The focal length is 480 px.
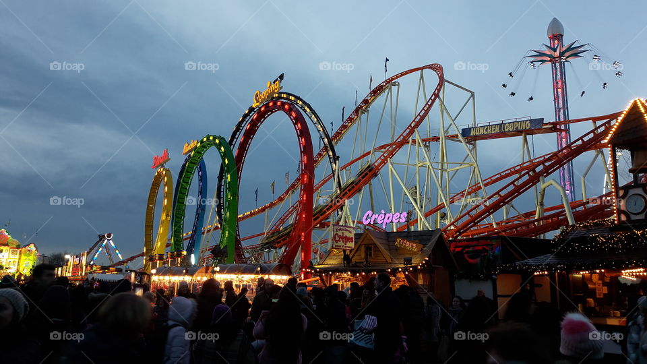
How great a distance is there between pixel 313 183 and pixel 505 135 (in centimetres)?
1311

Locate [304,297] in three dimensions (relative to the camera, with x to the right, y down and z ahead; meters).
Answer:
(-0.23, 1.38, 5.79)

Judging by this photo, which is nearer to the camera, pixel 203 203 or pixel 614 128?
pixel 614 128

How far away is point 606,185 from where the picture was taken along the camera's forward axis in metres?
31.2

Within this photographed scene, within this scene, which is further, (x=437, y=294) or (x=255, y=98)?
(x=255, y=98)

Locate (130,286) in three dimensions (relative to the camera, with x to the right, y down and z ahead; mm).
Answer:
(-2590, 1406, 6484)

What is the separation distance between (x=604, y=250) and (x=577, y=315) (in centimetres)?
860

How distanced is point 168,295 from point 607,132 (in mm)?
15998

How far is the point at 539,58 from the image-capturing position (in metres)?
49.9

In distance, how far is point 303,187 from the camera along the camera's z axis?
2089 centimetres

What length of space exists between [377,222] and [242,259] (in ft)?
24.1

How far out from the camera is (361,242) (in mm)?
14547

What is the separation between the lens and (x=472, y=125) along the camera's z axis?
2858 centimetres

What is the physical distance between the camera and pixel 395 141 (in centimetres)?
2586

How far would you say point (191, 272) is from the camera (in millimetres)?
18078

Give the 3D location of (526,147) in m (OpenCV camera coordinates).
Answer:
(11.04, -1.86, 26.36)

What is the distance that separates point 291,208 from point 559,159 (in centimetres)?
1648

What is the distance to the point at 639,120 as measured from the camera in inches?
426

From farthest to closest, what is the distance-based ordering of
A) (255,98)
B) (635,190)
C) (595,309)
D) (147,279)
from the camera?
(255,98), (147,279), (595,309), (635,190)

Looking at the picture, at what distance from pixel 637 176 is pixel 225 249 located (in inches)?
613

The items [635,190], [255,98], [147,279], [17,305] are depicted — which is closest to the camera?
[17,305]

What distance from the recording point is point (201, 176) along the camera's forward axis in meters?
31.8
